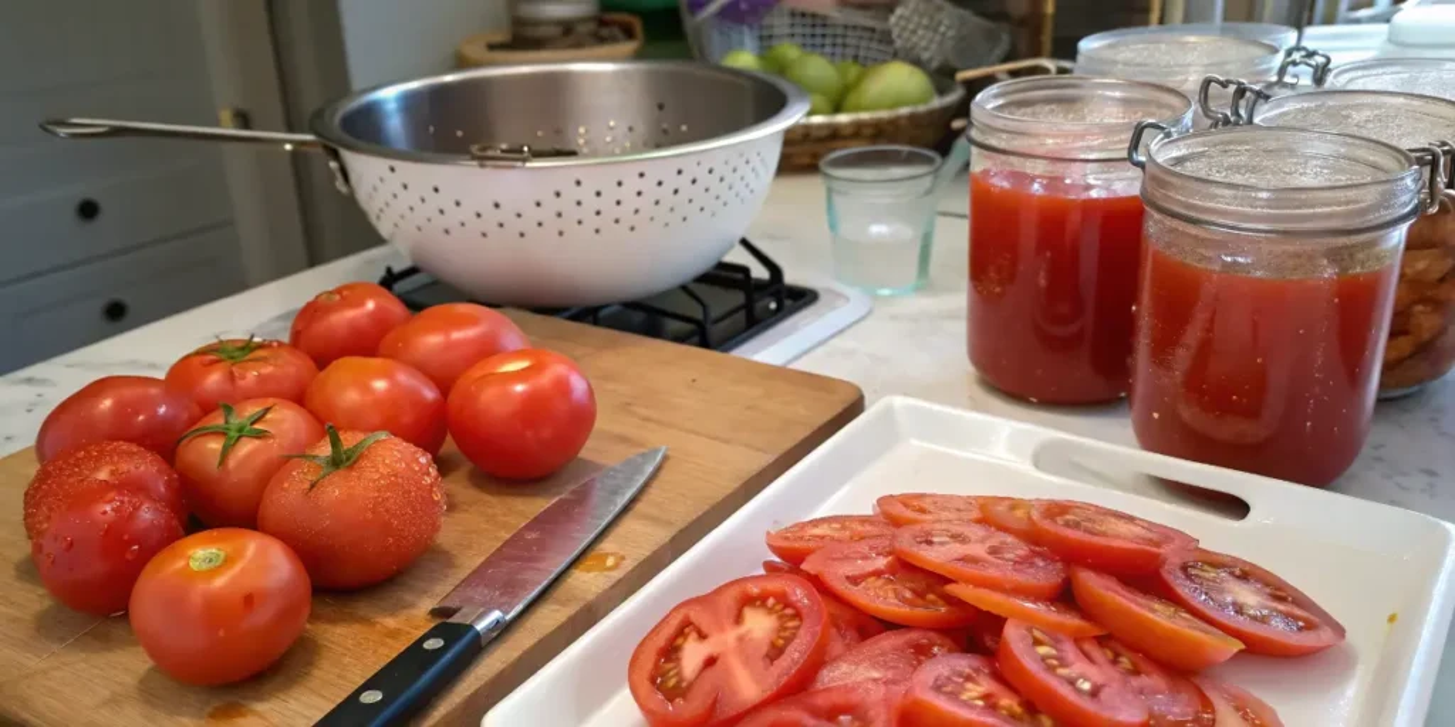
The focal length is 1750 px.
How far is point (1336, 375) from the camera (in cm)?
67.5
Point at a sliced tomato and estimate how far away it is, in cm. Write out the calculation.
Pixel: (1251, 604)
Endpoints: (1163, 564), (1336, 643)
Span in pixels = √((1336 − 1163)² + (643 − 564)²) = 190 px
True span ≈ 6.7 cm
Distance from the camera = focal length × true span ÷ span in pixels = 1750 × 6.7 ÷ 190 = 61.7 cm
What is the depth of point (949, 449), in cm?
75.8
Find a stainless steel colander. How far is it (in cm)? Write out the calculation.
Pixel: (547, 172)
Endpoints: (41, 125), (769, 178)
Span in pixels = √((769 − 41)² + (178 − 125)²) = 730 px
True span ≈ 37.3 cm
Distance from the camera = focal length × true span ÷ span in pixels = 1750 × 37.3 ÷ 730 = 89.4 cm
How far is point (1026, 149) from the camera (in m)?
0.752
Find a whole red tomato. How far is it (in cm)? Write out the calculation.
Pixel: (355, 507)
Endpoints: (257, 527), (442, 490)
Span in pixels = √((442 − 257)² + (527 − 490)²) = 189 px
True span ≈ 7.0 cm
Distance from the camera = focal length × true span ÷ span in pixels = 1750 × 7.0 ÷ 189 = 64.8 cm
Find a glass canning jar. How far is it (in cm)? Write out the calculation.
Pixel: (1266, 296)
Endpoints: (1239, 467), (1292, 129)
Span in pixels = √((1292 − 1239)² + (467 − 129)²) = 342 px
True span ≈ 13.1 cm
Distance from the camera = focal length × true span ÷ span in pixels = 1750 × 13.1 ÷ 342 = 67.0 cm
